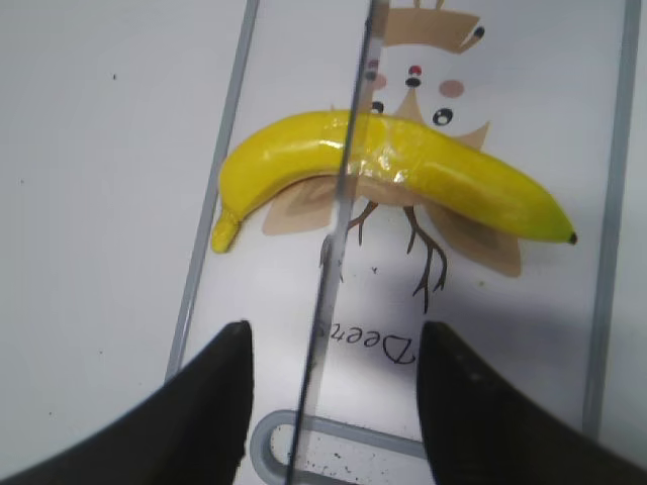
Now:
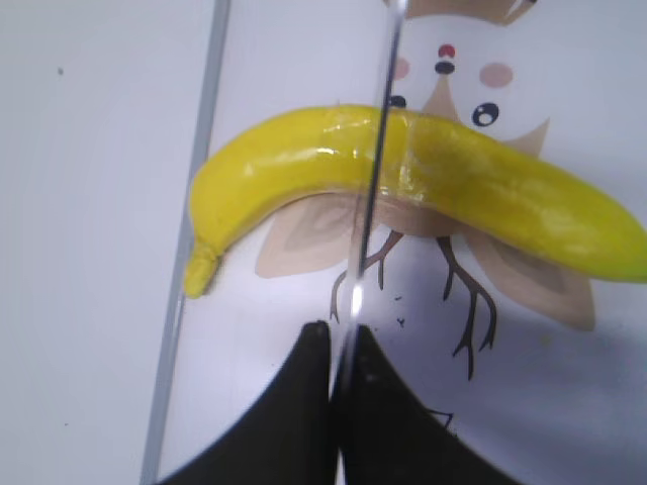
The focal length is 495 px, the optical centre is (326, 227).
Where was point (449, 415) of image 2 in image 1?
[408, 340]
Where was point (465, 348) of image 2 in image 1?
[422, 289]
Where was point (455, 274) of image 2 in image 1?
[417, 234]
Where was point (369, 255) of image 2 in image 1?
[351, 219]
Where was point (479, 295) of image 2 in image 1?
[434, 250]
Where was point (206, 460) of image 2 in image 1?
on the gripper
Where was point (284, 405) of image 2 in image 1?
on the gripper
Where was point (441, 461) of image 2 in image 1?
on the gripper
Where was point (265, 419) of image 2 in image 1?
on the gripper
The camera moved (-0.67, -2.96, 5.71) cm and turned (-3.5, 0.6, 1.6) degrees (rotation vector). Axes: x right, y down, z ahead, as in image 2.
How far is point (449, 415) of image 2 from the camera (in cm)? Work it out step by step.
In image 1: (408, 340)
Lens distortion: small
Corrected for the turn = (408, 340) rotated by (3.5, -0.6, -1.6) degrees = (404, 306)
Shift in y = 306 − 415 = -109 px
Pixels from centre = 306 − 227 = 79 px
Depth = (focal length × move down − pixels from centre × move ahead) ÷ shift = (495 × (-2.96) − 79 × 5.71) ÷ (-109) = (-1465.2 − 451.09) ÷ (-109) = -1916.29 ÷ (-109) = 17.6 cm
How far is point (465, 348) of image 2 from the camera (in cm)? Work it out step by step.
In image 1: (422, 289)
Lens distortion: small
Corrected for the turn = (422, 289) rotated by (3.5, -0.6, -1.6) degrees = (417, 256)
Shift in y = 256 − 348 = -92 px
Pixels from centre = 256 − 227 = 29 px
Depth = (focal length × move down − pixels from centre × move ahead) ÷ shift = (495 × (-2.96) − 29 × 5.71) ÷ (-92) = (-1465.2 − 165.59) ÷ (-92) = -1630.79 ÷ (-92) = 17.7 cm
